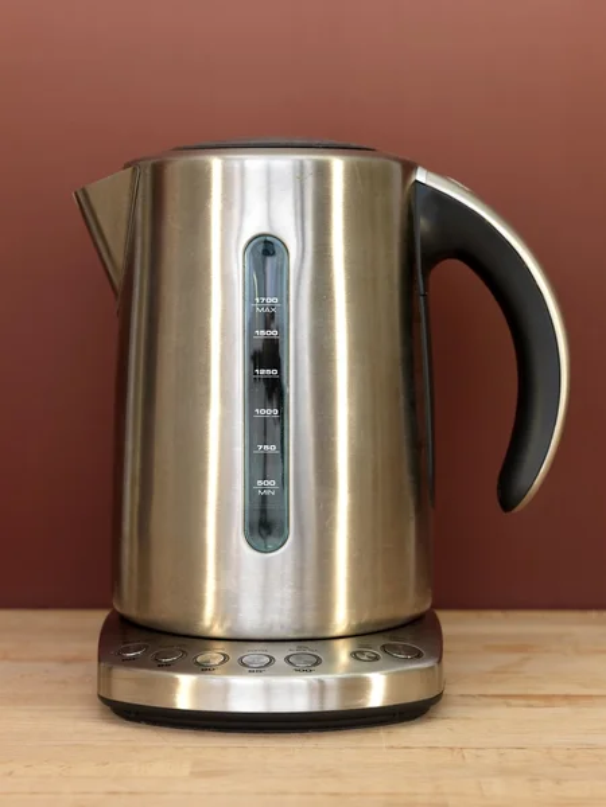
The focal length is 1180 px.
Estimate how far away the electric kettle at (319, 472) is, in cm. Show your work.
Endpoints: (319, 142), (319, 728)
Real span ~ 34.5 cm
Span in the image = 728 - 142 = 586 px
Depth = focal length * real span / span in the image = 1180 * 34.5 / 586 = 69.5 cm
